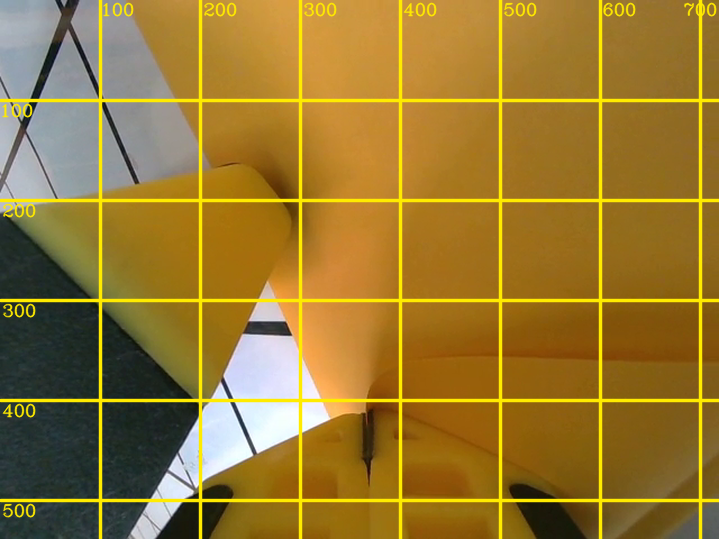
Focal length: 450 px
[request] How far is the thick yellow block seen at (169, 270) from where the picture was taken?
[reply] 2.5 inches
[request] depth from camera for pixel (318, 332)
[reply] 4.0 inches
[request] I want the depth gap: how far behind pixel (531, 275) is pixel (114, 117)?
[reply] 2.8 inches
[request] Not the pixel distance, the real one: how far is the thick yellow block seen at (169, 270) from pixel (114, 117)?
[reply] 3.7 inches
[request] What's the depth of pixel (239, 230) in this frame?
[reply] 2.9 inches
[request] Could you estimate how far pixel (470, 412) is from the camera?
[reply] 2.9 inches
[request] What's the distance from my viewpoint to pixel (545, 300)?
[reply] 2.4 inches
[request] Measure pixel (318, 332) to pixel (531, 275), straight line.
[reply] 2.1 inches
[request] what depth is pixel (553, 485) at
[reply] 2.6 inches
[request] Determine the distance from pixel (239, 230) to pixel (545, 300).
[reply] 1.9 inches
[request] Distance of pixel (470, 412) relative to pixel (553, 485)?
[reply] 0.6 inches
